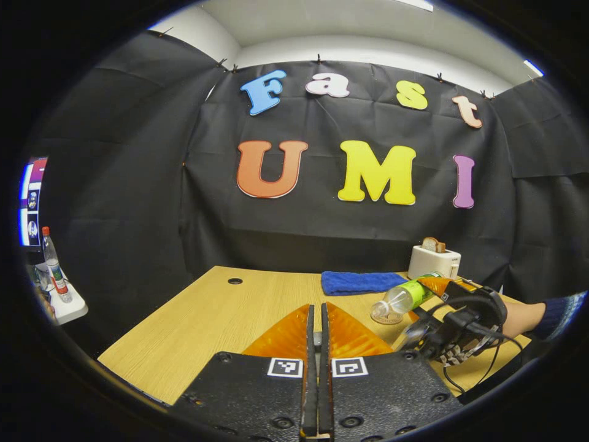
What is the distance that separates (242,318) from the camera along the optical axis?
41.6cm

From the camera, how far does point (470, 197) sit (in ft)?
2.099

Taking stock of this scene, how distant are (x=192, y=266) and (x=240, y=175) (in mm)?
527

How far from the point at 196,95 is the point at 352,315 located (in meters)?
1.281

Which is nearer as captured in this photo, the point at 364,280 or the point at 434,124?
the point at 364,280

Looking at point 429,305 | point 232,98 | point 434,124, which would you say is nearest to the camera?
point 429,305

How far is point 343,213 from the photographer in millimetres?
752

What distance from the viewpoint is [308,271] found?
0.776 m

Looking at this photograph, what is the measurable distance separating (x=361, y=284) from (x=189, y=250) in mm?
754

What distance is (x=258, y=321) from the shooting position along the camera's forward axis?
409 mm

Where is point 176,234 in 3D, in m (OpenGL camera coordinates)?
(-0.541, -0.066, -0.776)

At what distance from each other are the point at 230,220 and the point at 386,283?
0.668m

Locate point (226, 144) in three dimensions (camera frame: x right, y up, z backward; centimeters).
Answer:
(-33.0, 40.6, -82.4)

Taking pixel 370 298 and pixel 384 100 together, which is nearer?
pixel 370 298

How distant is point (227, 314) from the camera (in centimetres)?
42.6

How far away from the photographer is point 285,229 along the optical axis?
2.545 ft

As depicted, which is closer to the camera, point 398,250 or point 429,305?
point 429,305

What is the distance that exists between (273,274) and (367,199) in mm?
508

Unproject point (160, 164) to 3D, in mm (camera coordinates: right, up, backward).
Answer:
(-581, 275, -664)

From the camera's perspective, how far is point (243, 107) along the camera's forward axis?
2.774 feet

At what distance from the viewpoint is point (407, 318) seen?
1.281 feet

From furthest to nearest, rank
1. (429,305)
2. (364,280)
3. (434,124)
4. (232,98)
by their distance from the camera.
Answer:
(232,98) → (434,124) → (364,280) → (429,305)

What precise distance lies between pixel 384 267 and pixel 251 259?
56.4 cm
